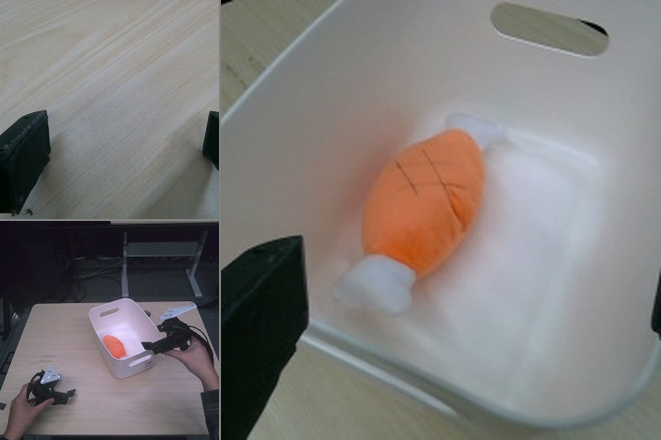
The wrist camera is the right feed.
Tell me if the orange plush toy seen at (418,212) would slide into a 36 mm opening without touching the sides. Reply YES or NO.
NO
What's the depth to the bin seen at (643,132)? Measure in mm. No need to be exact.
285 mm
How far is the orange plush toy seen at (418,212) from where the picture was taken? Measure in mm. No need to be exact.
258 mm
